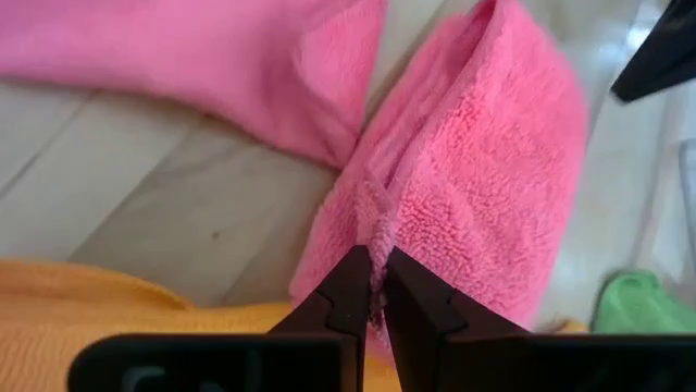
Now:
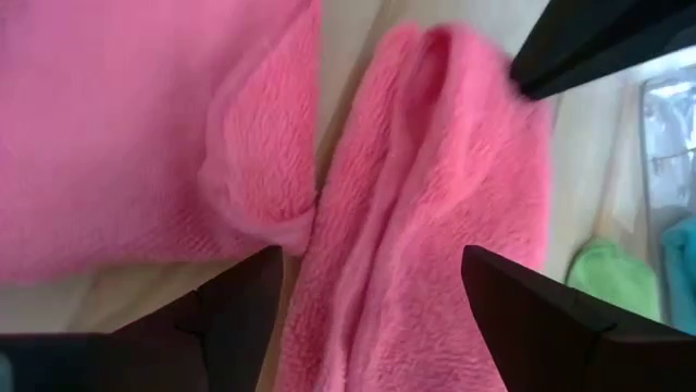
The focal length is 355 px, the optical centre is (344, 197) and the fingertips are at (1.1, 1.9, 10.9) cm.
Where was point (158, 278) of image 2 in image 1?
[233, 147]
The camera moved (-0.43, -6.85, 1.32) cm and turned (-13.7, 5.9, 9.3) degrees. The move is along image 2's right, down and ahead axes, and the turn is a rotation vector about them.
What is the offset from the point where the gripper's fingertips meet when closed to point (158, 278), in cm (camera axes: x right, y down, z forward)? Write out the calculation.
In image 1: (233, 147)
Lens distortion: small
Without the rotation = (233, 147) rotated by (13.7, -5.9, -9.3) degrees = (168, 76)
Disparity in y = 76 - 278 = -202 px
Pixels from centre = 76 - 197 = -121 px
Depth = (focal length · move down - pixels from centre · move ahead) / disparity = (355 · (-6.85) - (-121) · 1.32) / (-202) = (-2431.75 - (-159.72)) / (-202) = -2272.03 / (-202) = 11.2 cm
Right of the camera = (x - centre x) · depth / focal length = (158 - 344) · 11.2 / 355 = -5.9 cm
Down from the camera = (y - centre y) · depth / focal length = (278 - 197) · 11.2 / 355 = 2.6 cm
From the fingertips = (right, down, depth) - fingertips = (-5.9, 2.6, 11.2) - (1.1, 1.9, 10.9) = (-7.0, 0.7, 0.3) cm
Is that point where the fingertips would close? no
